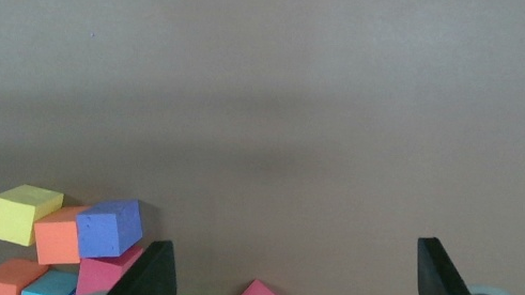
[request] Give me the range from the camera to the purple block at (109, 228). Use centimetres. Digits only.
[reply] 55.3
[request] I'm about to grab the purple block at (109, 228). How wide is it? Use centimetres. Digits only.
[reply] 8.3
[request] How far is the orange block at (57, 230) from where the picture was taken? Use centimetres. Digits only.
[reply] 55.8
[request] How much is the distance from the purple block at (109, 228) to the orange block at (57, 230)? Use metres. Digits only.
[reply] 0.075
